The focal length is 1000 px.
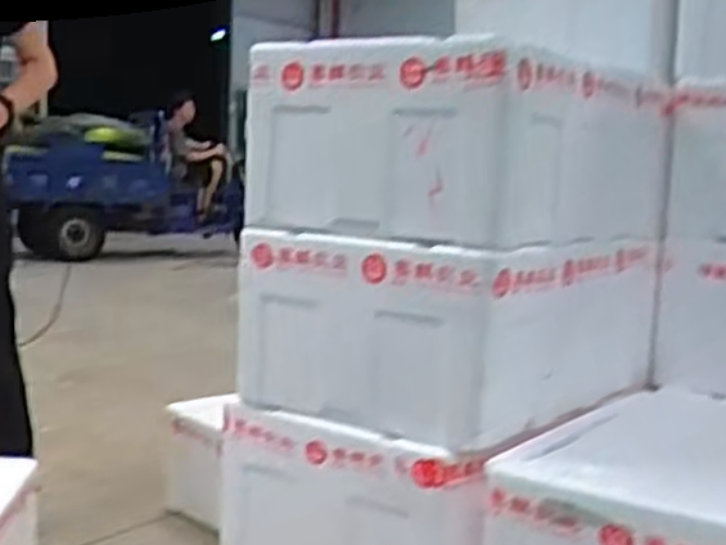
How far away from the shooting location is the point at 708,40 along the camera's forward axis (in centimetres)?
172.7

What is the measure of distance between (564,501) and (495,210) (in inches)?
14.42

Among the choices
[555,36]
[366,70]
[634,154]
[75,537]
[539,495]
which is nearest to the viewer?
[539,495]

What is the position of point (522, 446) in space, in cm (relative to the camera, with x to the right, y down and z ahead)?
(22.1, 24.1, 138.6)

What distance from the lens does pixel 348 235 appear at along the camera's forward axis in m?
1.379

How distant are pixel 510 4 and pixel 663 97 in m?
0.379

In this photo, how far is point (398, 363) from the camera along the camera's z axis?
1336 millimetres

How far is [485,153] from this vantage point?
4.152 feet

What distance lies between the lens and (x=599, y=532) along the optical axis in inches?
45.80

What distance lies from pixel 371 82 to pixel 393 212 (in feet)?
0.583

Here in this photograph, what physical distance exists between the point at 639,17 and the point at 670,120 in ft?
0.672

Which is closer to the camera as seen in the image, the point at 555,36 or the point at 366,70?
the point at 366,70

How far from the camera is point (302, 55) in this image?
141.5 centimetres

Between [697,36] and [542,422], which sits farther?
[697,36]

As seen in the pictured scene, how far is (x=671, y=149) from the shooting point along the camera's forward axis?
176.0 centimetres

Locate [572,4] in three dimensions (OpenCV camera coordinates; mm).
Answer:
(396, -507, 1891)

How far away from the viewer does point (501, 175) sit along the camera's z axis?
4.125ft

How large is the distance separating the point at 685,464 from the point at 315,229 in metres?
0.765

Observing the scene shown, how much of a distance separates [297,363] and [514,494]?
1.262 ft

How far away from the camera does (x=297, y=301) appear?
143.8 cm

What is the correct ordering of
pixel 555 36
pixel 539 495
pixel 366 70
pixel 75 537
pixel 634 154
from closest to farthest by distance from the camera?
1. pixel 539 495
2. pixel 366 70
3. pixel 634 154
4. pixel 555 36
5. pixel 75 537

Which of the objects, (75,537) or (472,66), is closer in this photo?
(472,66)

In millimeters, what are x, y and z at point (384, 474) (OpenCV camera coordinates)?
(30, 274, 1356)
